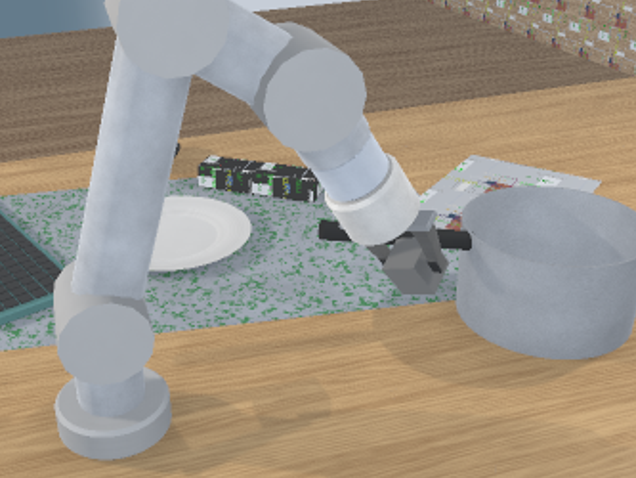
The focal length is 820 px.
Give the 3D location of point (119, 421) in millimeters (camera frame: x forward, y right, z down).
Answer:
(757, -186, 171)

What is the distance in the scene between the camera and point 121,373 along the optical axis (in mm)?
728

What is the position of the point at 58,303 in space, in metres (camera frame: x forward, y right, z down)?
(0.731, -0.237, 0.059)

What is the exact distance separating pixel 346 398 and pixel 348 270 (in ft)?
0.85

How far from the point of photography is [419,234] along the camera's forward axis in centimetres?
77.6

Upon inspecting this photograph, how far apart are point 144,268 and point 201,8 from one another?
236 millimetres

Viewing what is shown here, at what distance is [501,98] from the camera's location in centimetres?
169.7

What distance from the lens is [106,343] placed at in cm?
70.9

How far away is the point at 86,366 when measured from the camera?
2.339 ft

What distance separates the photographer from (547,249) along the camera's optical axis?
1.07 m

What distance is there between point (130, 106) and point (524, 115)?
43.78 inches

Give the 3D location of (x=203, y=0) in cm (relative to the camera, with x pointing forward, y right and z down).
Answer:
(60.4, -8.5, -17.7)

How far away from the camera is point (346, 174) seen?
28.37 inches

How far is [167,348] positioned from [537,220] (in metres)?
0.48

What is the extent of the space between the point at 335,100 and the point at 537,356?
41.7 cm

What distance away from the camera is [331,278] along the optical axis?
41.88 inches

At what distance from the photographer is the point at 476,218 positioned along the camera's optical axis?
102.1 cm
